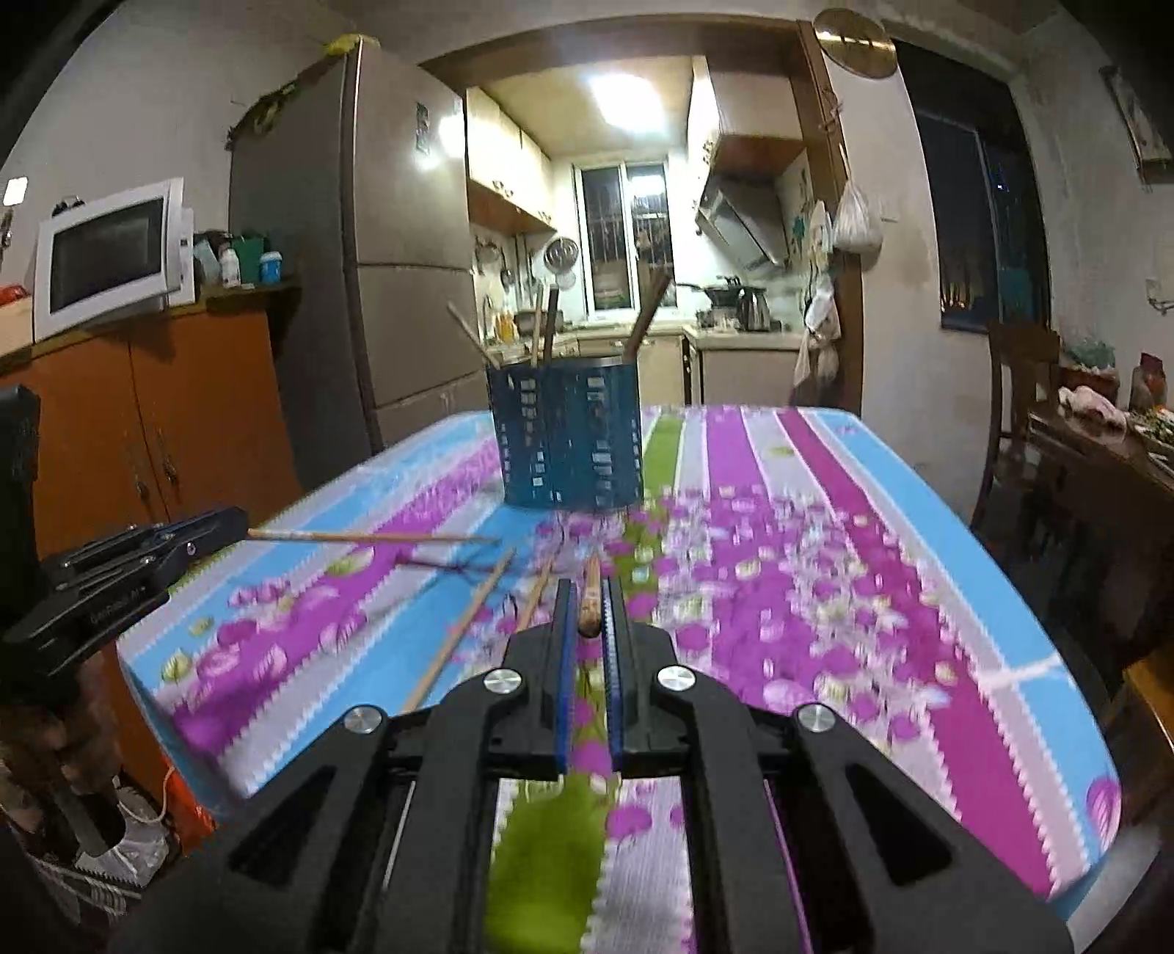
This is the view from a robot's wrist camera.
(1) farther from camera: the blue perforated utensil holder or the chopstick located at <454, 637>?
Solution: blue perforated utensil holder
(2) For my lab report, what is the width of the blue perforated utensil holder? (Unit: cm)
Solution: 13.8
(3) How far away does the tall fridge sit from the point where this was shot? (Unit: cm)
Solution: 76.8
